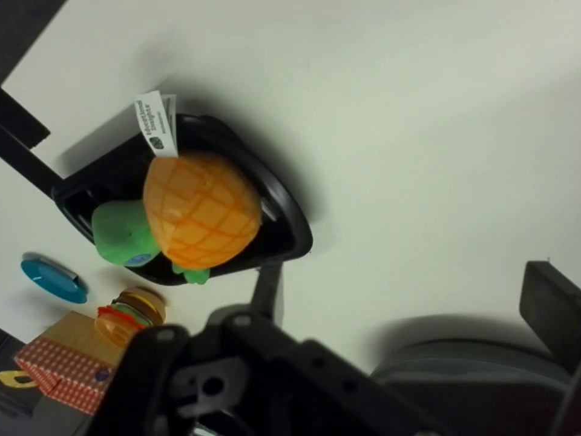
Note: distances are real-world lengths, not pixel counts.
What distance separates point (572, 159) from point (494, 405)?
0.228 metres

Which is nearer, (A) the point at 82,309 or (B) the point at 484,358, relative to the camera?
(B) the point at 484,358

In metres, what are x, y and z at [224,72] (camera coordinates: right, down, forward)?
(-0.043, -0.095, 0.293)

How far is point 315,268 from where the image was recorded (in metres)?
0.429

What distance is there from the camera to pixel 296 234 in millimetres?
342

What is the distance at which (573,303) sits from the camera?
0.404 feet

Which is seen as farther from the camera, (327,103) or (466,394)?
(327,103)

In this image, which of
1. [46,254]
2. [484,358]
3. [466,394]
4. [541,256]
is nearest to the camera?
[466,394]

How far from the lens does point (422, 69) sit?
24.9cm

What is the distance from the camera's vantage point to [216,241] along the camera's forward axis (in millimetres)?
303

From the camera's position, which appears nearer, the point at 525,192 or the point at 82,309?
the point at 525,192

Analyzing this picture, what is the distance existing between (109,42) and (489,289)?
34.7 centimetres

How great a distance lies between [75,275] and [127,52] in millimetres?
407

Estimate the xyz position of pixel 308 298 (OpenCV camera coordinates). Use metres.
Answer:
(0.019, 0.087, 0.477)

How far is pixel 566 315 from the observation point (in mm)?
126

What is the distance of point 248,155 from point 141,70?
3.69 inches

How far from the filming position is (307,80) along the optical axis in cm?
27.8

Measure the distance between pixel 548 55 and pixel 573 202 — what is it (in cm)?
10.8

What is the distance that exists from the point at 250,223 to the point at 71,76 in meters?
0.174

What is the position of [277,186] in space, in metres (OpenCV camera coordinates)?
(-0.009, -0.023, 0.318)

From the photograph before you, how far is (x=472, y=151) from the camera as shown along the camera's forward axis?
0.277m

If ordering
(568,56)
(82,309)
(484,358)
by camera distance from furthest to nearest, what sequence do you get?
1. (82,309)
2. (484,358)
3. (568,56)

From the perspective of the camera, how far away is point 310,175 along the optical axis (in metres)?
0.338
